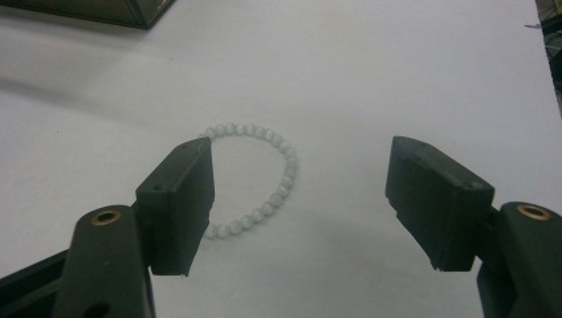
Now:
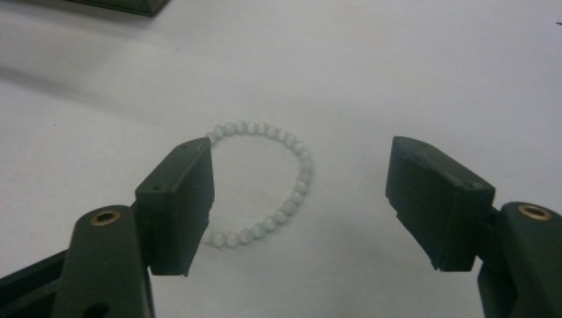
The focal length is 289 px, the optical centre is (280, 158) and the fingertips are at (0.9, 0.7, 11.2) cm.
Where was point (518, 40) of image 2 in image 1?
[492, 42]
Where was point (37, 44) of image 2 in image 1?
[39, 57]
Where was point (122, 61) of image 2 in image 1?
[120, 71]
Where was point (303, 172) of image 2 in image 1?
[288, 168]
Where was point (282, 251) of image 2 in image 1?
[270, 240]
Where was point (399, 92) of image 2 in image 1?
[381, 94]
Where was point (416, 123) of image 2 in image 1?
[397, 123]
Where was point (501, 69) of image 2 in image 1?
[478, 70]
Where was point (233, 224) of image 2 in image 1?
[224, 216]
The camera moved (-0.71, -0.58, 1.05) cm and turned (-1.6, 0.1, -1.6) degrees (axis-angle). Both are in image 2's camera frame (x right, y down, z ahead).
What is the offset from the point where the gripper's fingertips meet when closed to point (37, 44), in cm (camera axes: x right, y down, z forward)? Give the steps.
In image 1: (39, 57)
Lens distortion: small
With the camera's turn undone = (39, 57) rotated by (1.6, -0.1, 1.6) degrees = (39, 41)
Disparity in y = 41 - 44 = -3 px, too small to triangulate
Depth: about 19.4 cm
Right of the camera: about -16.5 cm
Down from the camera: about -7.8 cm
Offset = (right, down, depth) - fingertips = (-16.5, -7.8, 19.4) - (0.9, 0.7, 11.2) = (-17.4, -8.5, 8.2) cm
Between the fingers? no
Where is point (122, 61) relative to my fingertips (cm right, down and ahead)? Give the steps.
In image 1: (120, 71)
Lens distortion: small
With the camera's turn undone = (120, 71) rotated by (1.6, -0.1, 1.6) degrees = (121, 58)
Disparity in y = 58 - 61 = -3 px, too small to triangulate
Depth: about 18.3 cm
Right of the camera = (x - centre x) * depth / focal length = (122 - 280) * 18.3 / 289 = -10.0 cm
Down from the camera = (y - centre y) * depth / focal length = (61 - 158) * 18.3 / 289 = -6.1 cm
Offset = (right, down, depth) - fingertips = (-10.0, -6.1, 18.3) - (0.9, 0.7, 11.2) = (-10.9, -6.8, 7.1) cm
Between the fingers? no
